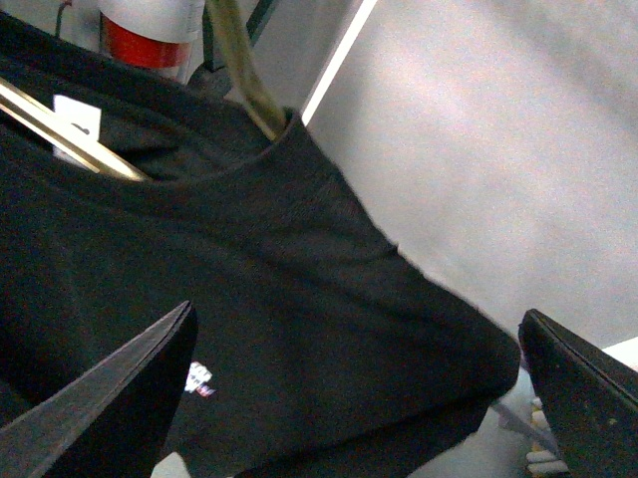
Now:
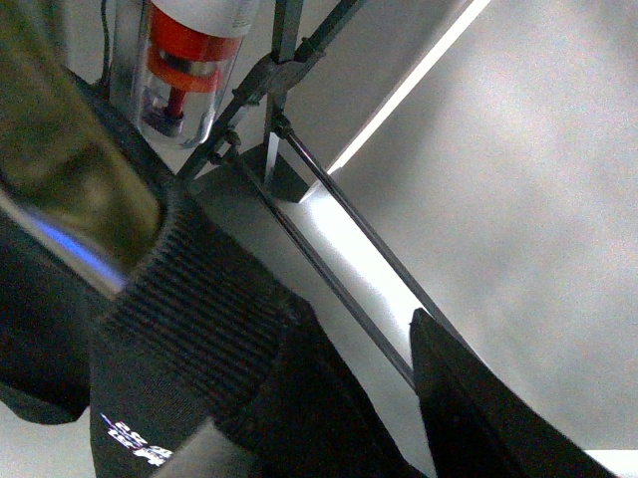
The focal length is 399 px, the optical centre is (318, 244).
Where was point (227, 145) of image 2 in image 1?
hidden
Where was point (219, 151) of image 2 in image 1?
hidden
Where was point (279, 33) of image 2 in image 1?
[209, 41]
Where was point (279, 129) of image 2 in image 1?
hidden
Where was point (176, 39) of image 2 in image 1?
[137, 50]
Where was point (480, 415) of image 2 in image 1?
on the gripper
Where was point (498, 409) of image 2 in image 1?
on the gripper
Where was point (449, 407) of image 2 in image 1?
on the gripper
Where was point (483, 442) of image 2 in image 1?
on the gripper
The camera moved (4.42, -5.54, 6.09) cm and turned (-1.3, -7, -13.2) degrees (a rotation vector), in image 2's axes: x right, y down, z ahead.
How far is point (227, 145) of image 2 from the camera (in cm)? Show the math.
Same point in image 1: hidden, so can't triangulate
Depth by eye ~ 85.2 cm
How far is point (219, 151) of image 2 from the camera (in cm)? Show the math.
Same point in image 1: hidden, so can't triangulate
Depth by eye ~ 87.6 cm
